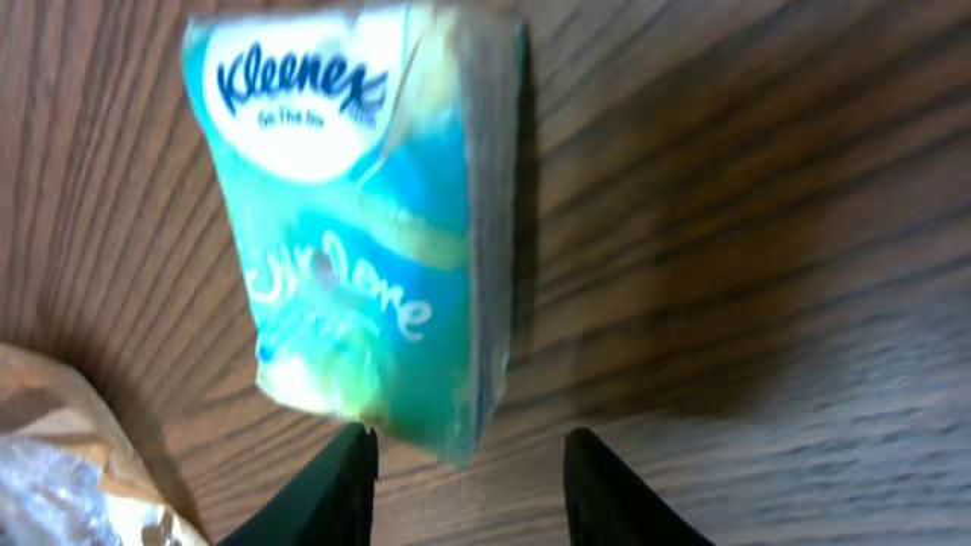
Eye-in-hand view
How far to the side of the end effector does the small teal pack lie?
1.7 cm to the left
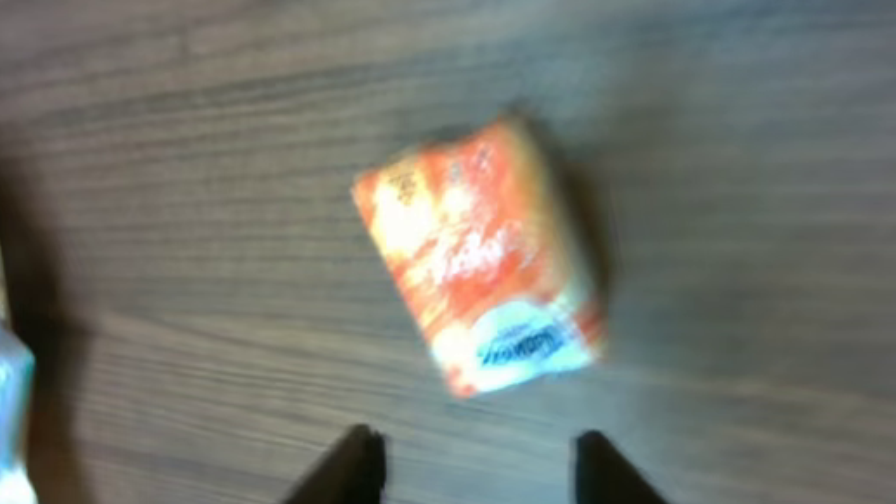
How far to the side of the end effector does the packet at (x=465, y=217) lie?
0.8 cm to the left
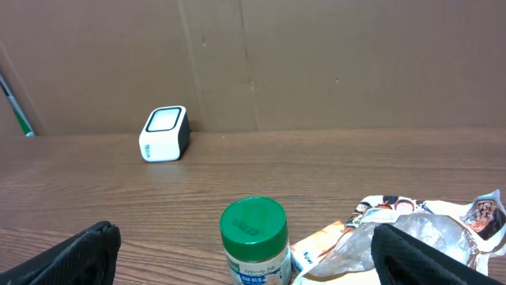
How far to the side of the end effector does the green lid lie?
0.3 cm to the right
